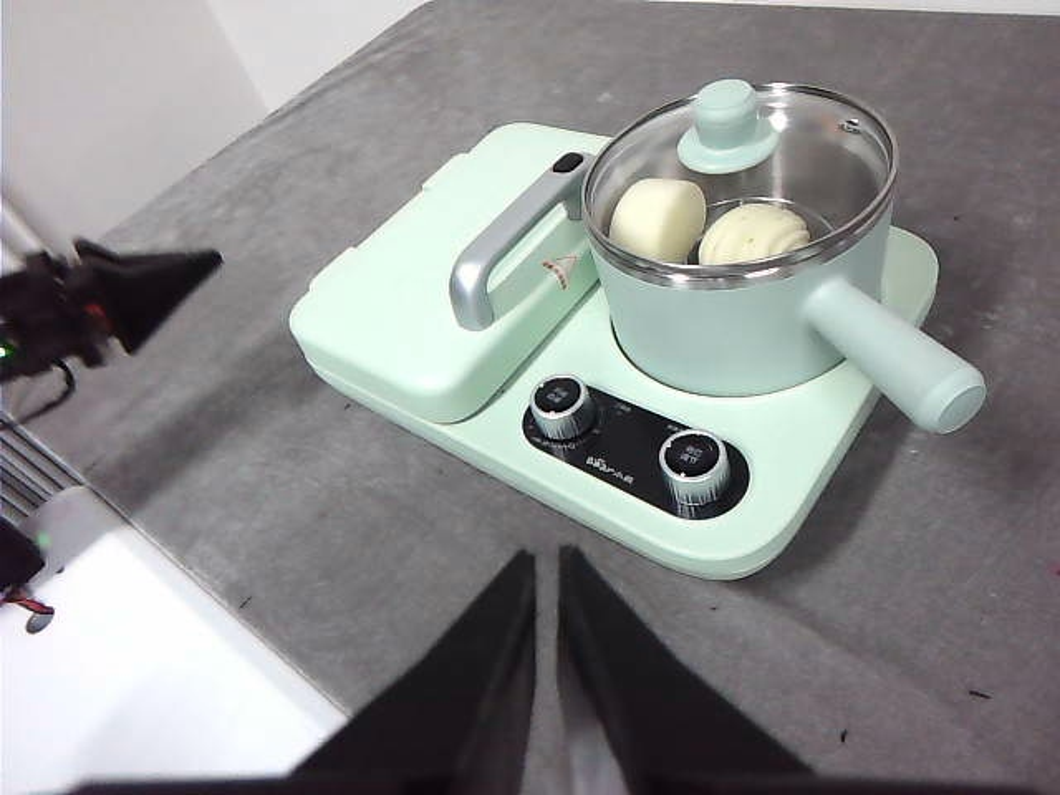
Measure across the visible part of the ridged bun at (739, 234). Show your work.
Actual size ≈ 5.3 cm
Edges: (702, 237), (807, 229)
Size in pixels = √((807 − 702)² + (237 − 229)²) = 105 px
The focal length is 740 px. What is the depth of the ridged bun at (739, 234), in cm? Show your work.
Depth = focal length × actual size ÷ size in pixels = 740 × 5.3 ÷ 105 = 37.4 cm
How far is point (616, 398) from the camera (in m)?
0.419
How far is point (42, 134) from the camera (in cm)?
126.6
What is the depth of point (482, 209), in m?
0.517
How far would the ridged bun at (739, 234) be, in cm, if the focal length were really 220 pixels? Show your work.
Depth = focal length × actual size ÷ size in pixels = 220 × 5.3 ÷ 105 = 11.1 cm
